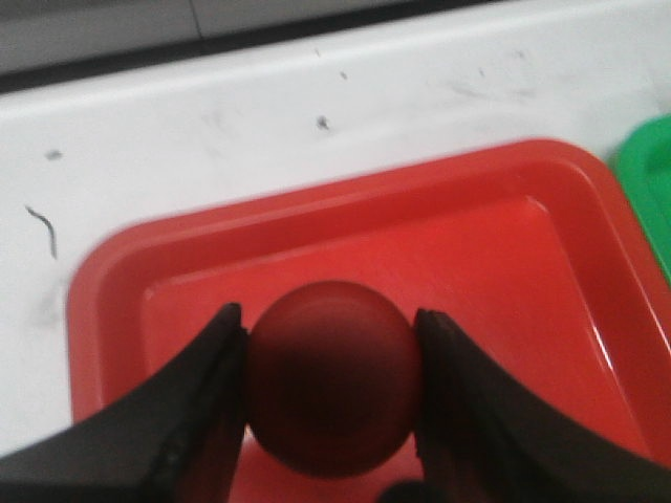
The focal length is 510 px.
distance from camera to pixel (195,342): 97 mm.
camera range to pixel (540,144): 259 mm.
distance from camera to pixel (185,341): 246 mm.
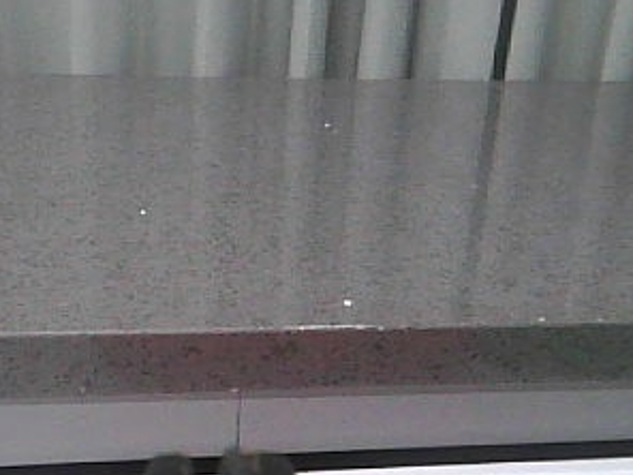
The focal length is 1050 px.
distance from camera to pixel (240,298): 612 mm.
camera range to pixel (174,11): 1186 mm.
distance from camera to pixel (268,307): 605 mm.
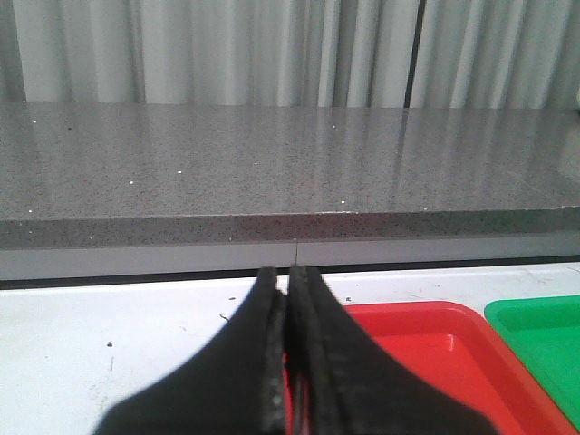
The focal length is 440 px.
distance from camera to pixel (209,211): 570 mm.
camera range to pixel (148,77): 1123 mm.
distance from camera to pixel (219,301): 554 mm.
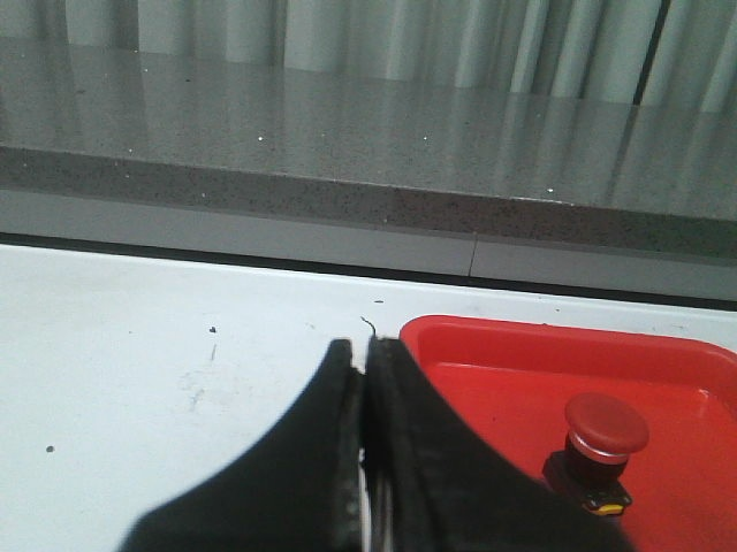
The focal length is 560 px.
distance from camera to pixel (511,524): 60 mm.
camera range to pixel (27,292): 466 mm.
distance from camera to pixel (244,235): 540 mm.
